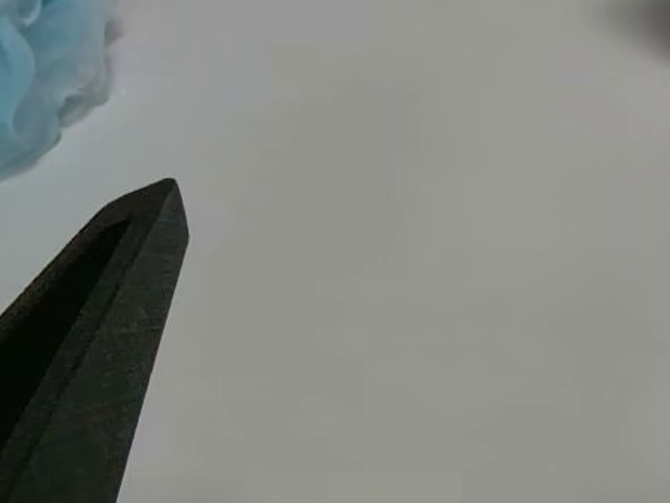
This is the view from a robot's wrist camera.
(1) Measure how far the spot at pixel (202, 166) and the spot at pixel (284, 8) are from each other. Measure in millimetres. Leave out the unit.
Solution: 130
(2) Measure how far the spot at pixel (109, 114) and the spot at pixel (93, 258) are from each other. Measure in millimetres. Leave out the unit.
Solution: 286
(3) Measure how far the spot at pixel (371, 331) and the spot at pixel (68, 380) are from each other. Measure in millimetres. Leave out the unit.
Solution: 188
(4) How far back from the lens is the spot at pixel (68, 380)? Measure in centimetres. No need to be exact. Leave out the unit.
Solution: 10
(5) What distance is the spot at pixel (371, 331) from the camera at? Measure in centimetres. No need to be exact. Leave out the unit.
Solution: 29
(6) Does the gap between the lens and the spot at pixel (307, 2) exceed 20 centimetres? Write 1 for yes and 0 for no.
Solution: 1
